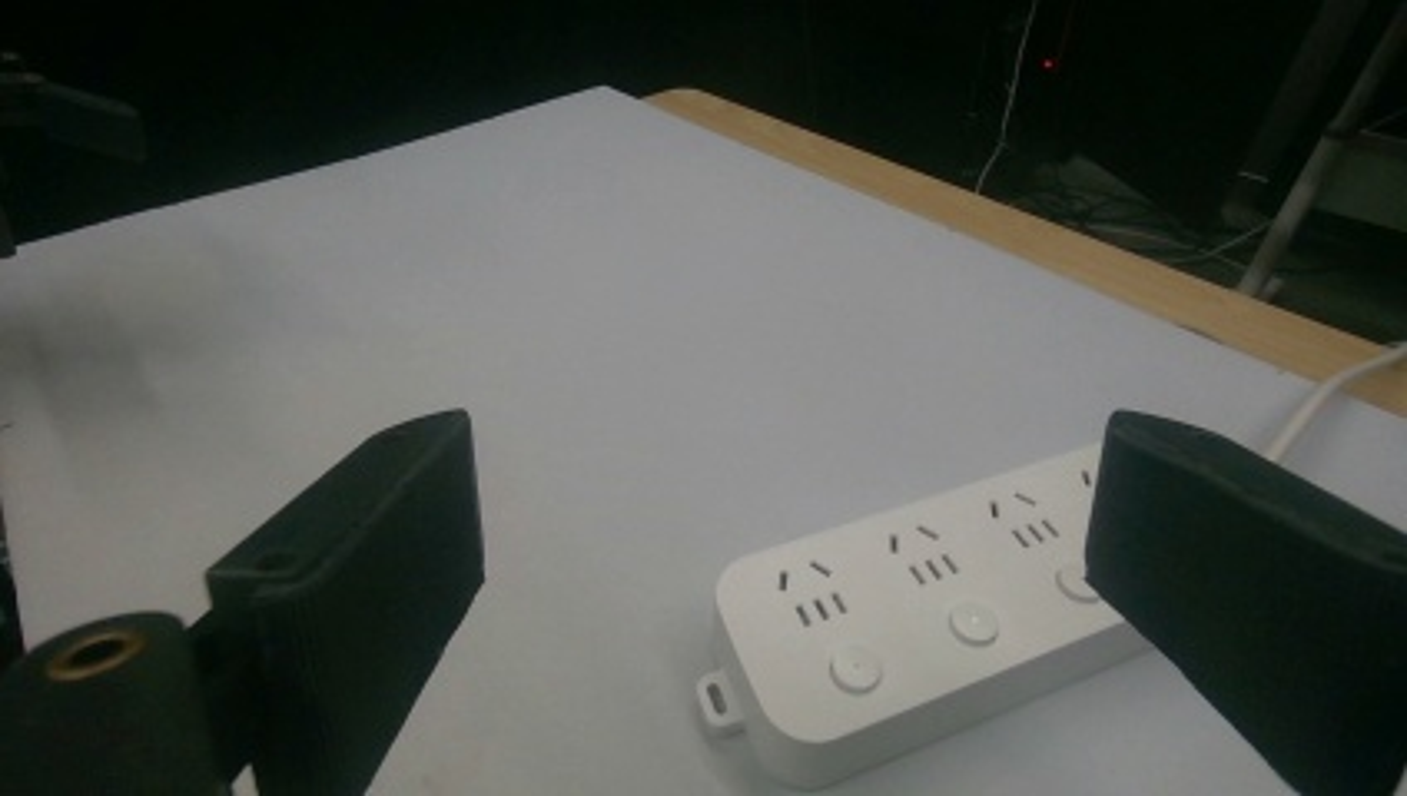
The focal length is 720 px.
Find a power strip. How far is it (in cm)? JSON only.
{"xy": [917, 618], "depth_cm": 22.7}
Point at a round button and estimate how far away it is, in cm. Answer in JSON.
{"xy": [970, 618], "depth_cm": 22.5}
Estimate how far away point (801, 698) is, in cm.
20.7
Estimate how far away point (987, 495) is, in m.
0.264
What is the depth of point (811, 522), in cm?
29.7
